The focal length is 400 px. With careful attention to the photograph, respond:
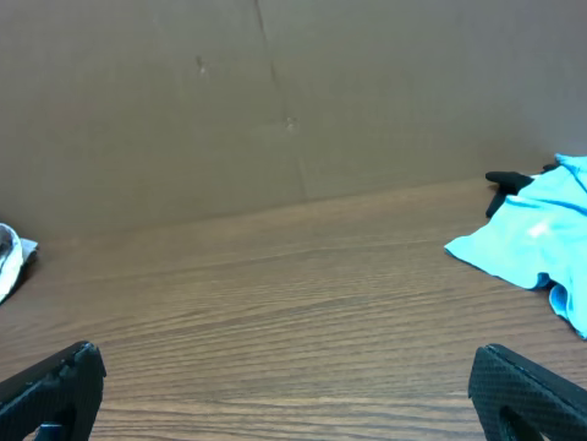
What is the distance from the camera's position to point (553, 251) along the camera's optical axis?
380mm

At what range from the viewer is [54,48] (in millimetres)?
566

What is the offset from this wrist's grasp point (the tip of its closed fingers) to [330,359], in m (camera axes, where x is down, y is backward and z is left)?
(0.084, -0.243, -0.034)

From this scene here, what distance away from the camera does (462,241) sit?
439mm

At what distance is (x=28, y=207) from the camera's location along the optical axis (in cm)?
71.8

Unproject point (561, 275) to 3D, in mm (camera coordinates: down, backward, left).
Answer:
(47, -347, -234)

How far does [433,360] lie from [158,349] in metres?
0.26

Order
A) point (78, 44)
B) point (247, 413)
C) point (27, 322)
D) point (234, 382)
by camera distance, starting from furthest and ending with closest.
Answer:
1. point (78, 44)
2. point (27, 322)
3. point (234, 382)
4. point (247, 413)

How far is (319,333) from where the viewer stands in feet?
1.22

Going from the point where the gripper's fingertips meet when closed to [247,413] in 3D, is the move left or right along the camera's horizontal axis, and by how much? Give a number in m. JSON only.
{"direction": "left", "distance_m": 0.034}

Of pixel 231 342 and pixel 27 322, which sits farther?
pixel 27 322

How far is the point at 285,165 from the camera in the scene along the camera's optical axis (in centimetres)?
61.5

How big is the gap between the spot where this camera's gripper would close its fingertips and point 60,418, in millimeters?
48

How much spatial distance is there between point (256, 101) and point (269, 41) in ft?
0.27

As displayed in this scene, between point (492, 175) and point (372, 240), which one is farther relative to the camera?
point (492, 175)

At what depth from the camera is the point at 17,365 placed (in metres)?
0.43

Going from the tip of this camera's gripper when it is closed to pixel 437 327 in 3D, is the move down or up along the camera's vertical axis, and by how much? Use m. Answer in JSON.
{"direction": "down", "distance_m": 0.058}

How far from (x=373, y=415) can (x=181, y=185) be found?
19.10 inches

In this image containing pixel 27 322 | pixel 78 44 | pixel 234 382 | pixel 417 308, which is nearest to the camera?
pixel 234 382

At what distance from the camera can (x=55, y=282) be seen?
1.956 ft

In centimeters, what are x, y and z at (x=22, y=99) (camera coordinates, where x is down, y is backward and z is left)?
(-19.0, -61.2, 42.8)

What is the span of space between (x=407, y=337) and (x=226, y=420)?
164mm

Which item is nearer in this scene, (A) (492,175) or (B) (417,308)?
(B) (417,308)

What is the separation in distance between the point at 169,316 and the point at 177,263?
12.2 centimetres

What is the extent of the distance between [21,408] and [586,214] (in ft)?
1.58

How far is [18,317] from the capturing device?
521mm

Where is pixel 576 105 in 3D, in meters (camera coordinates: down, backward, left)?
(-0.150, -0.522, -0.371)
